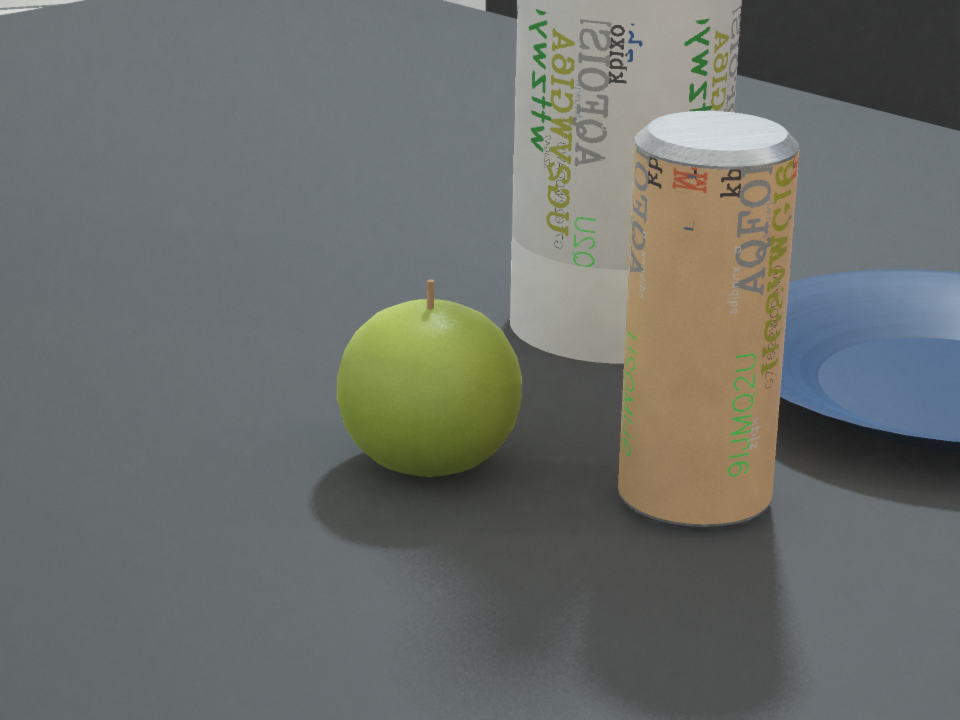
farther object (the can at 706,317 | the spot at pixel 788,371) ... The spot at pixel 788,371
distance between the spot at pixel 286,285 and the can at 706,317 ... 29.2 cm
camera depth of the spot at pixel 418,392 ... 72.8 cm
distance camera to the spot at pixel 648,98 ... 82.1 cm
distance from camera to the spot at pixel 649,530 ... 72.8 cm
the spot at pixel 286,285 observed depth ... 93.8 cm
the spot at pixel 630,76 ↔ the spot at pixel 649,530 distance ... 18.8 cm
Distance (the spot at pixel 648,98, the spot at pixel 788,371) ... 11.8 cm
